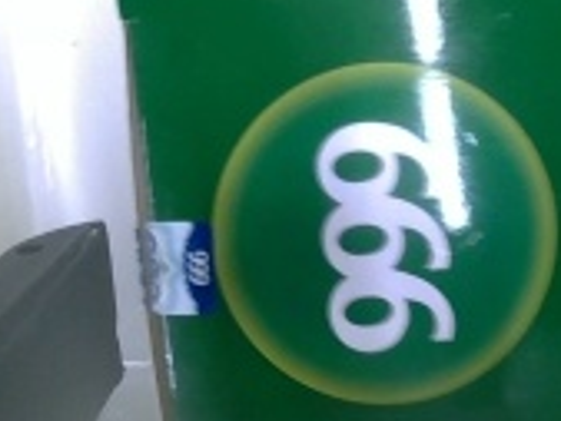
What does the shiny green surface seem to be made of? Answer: Glossy printed cardboard
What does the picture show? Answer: A close-up of a glossy green package with a large 999 logo in a yellow-green ring, a small blue and white seal at its edge, and a dark grey gripper part at the left.
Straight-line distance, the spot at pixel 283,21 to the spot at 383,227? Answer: Estimated: 3.5 centimetres.
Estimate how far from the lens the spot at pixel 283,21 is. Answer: Approximately 11.0 centimetres.
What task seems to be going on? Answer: Possibly approaching a package to handle it
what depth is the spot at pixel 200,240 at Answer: It's about 11.6 centimetres away.
